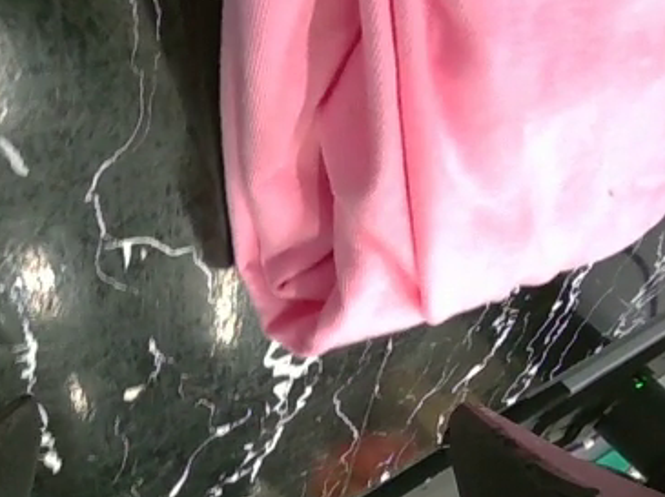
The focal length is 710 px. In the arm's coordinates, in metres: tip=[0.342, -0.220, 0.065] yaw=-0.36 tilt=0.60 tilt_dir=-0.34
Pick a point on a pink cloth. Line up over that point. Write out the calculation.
Pink cloth: at (485, 71)
Spot straight below the gripper: (128, 261)
Offset right in the image: about 0.056 m
Offset up in the image: about 0.058 m
Image right, in the arm's axes = (cos(yaw), sin(yaw)) = (cos(-0.36), sin(-0.36)) = (0.936, -0.352)
Image up, in the arm's axes = (-sin(yaw), cos(yaw)) = (0.352, 0.936)
Move = offset right * image right + offset up * image up = 0.056 * (0.936, -0.352) + 0.058 * (0.352, 0.936) = (0.073, 0.035) m
New position = tip + move = (0.342, -0.220) + (0.073, 0.035) = (0.415, -0.185) m
Distance to move = sqrt(0.073^2 + 0.035^2) = 0.081 m
Lined up to begin with (within 0.02 m)? 0.081 >= 0.02, so no
